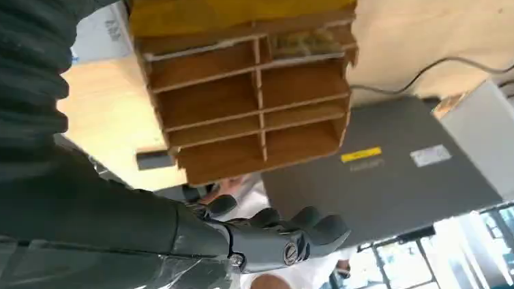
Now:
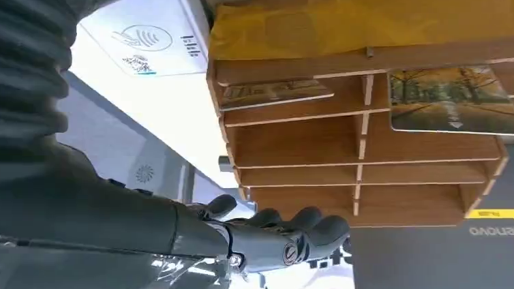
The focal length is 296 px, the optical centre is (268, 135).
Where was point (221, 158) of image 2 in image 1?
[137, 154]
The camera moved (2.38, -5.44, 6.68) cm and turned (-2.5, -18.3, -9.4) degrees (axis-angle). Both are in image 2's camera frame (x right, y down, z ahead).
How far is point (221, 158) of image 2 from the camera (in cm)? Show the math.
In image 1: (137, 154)
Lens distortion: small
With the camera's turn undone = (137, 154) rotated by (2.5, 18.3, 9.4) degrees = (239, 128)
Parallax in y = 128 - 158 = -30 px
Pixels from centre = 128 - 135 = -7 px
Depth = (focal length × move down - pixels from centre × move ahead) / parallax = (296 × (-5.44) - (-7) × 6.68) / (-30) = (-1610.24 - (-46.76)) / (-30) = -1563.48 / (-30) = 52.1 cm
